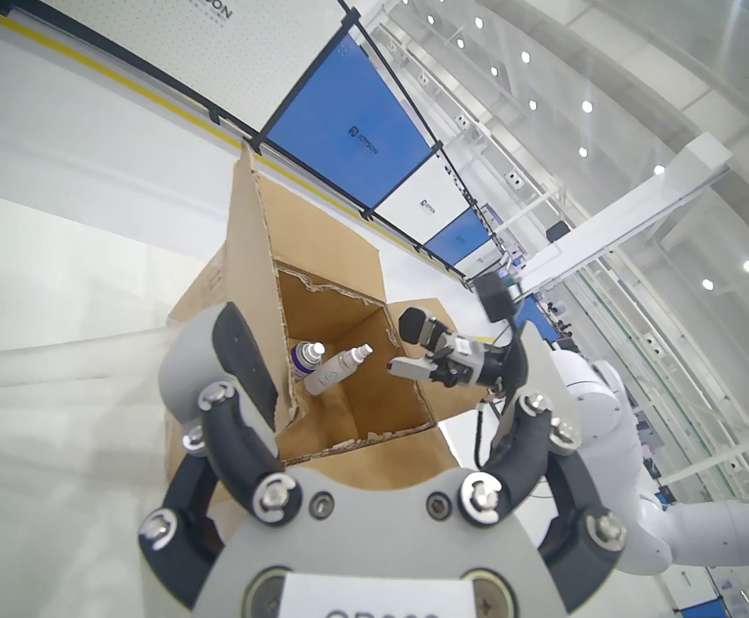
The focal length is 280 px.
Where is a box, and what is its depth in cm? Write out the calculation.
Position in the image: (300, 275)
Edge pixels: (213, 257), (454, 460)
Size in the image = √((454 − 213)² + (460 − 257)²) = 315 px
Actual size ≈ 41.7 cm
Depth = focal length × actual size / size in the image = 280 × 41.7 / 315 = 37.1 cm
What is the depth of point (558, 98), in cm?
592.0
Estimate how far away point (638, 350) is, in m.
6.493
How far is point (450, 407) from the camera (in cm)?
46.5
